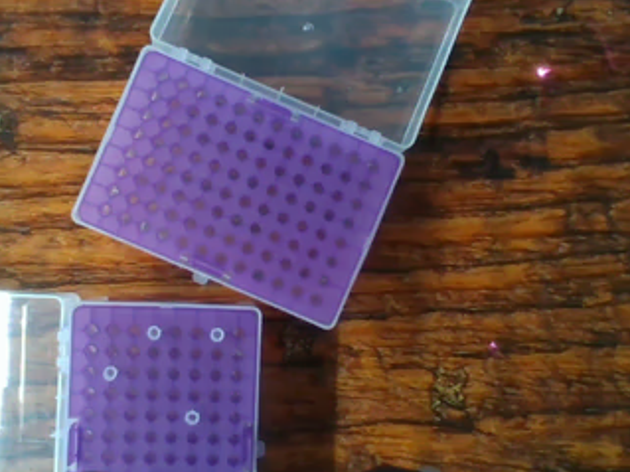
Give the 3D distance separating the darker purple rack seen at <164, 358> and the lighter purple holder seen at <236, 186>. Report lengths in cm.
Close to 7.9 centimeters.

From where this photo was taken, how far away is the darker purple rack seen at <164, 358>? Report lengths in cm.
It's about 37.8 centimeters away.

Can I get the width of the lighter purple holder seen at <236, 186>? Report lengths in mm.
About 79 millimeters.

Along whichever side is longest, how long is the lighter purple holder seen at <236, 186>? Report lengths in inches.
around 4.8 inches

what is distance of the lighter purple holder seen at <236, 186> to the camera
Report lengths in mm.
Close to 379 millimeters.

